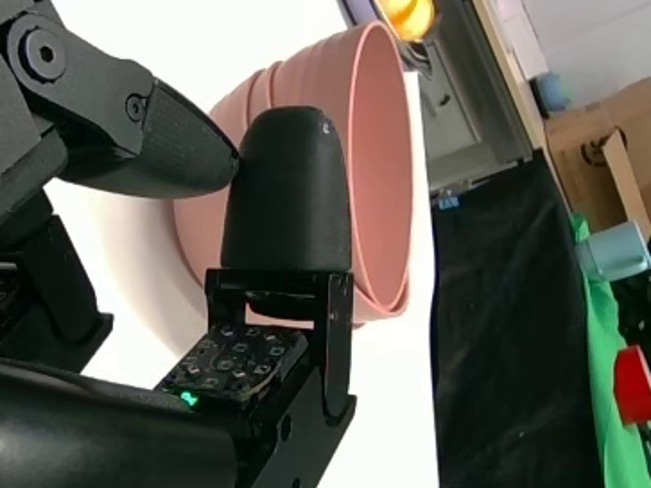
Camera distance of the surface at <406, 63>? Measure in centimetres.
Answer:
73.7
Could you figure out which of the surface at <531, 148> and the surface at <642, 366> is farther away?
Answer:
surface at <531, 148>
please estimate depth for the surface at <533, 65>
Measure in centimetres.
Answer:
204.4
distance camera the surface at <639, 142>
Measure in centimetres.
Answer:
201.9
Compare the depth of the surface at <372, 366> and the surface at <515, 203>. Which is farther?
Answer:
surface at <515, 203>
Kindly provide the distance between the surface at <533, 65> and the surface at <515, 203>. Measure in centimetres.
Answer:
107.1
